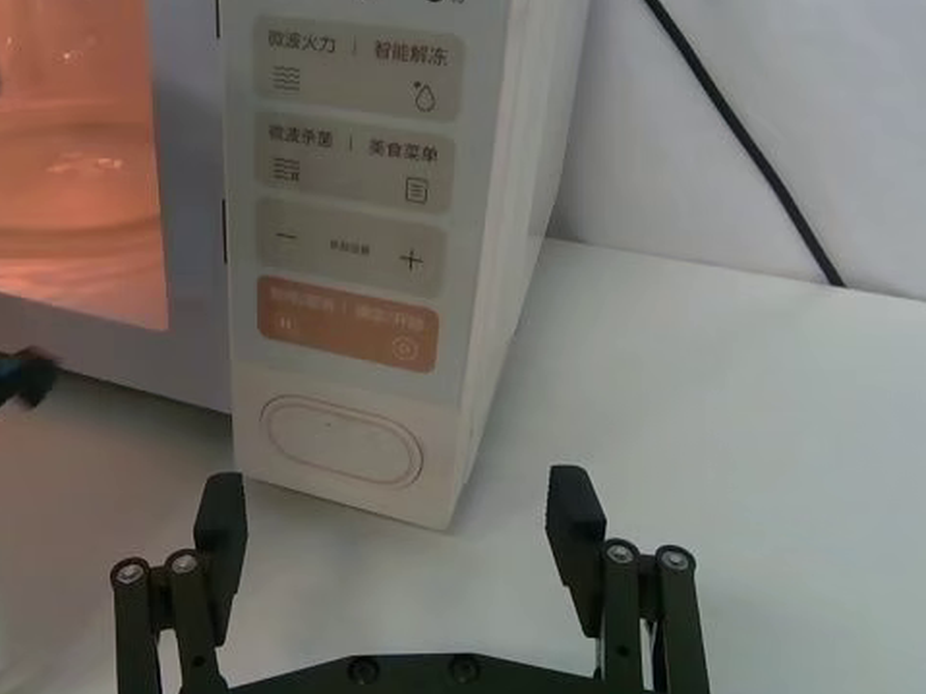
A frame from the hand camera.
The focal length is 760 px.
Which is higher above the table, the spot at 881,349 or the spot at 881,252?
The spot at 881,252.
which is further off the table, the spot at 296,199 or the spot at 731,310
The spot at 296,199.
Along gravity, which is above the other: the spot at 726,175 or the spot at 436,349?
The spot at 436,349.
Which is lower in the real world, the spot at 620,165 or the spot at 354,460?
The spot at 354,460.
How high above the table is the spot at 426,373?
3.1 inches.
